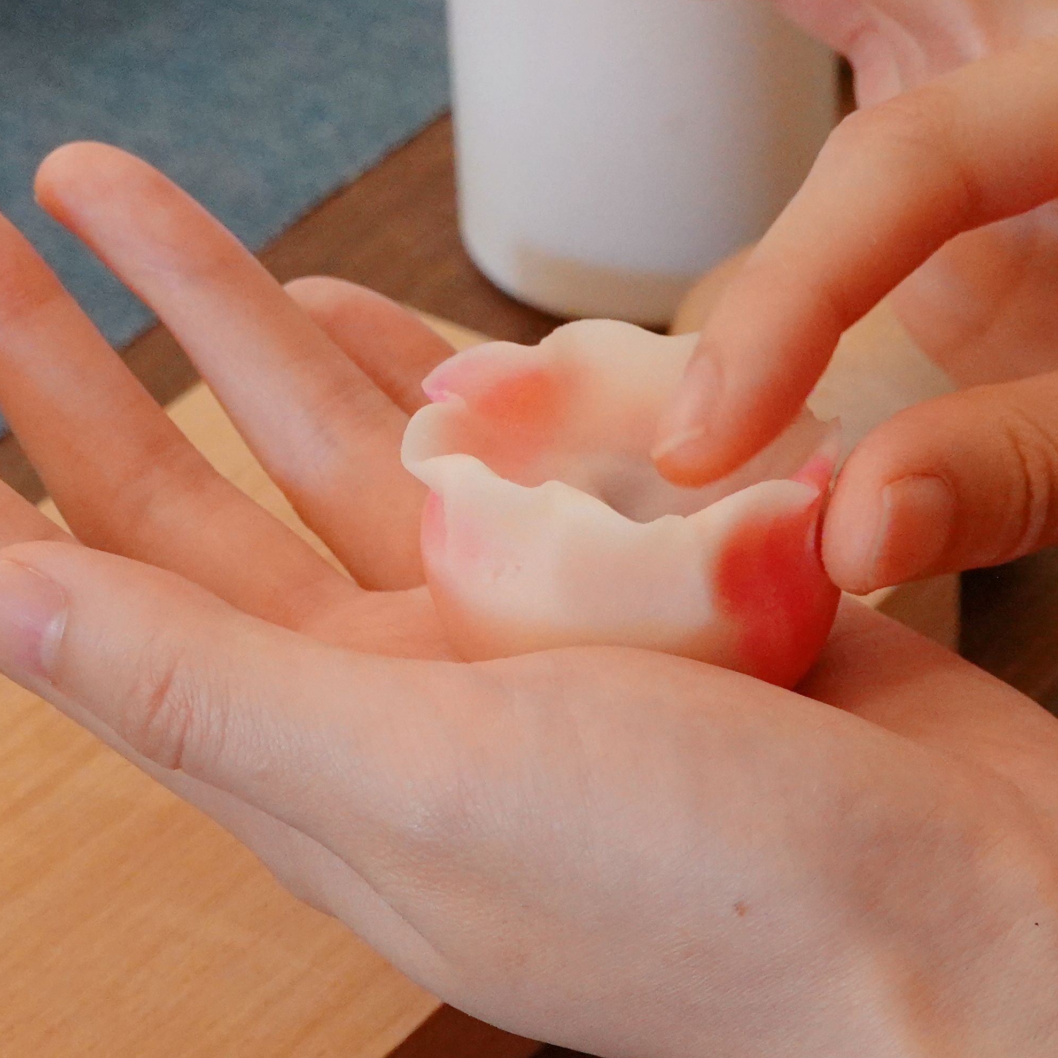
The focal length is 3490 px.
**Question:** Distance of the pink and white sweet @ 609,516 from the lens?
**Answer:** I'd say 40.9 centimeters.

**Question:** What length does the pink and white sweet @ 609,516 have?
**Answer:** Around 5.6 centimeters long.

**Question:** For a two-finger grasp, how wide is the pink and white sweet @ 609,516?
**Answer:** About 4.0 centimeters, judging by the image.

